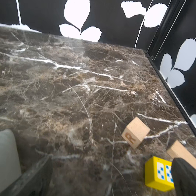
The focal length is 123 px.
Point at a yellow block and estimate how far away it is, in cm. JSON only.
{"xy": [158, 173], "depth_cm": 16.1}
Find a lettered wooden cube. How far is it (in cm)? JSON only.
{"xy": [135, 134], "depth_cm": 19.1}
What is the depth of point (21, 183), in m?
0.07
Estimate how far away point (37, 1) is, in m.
0.36
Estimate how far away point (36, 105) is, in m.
0.22
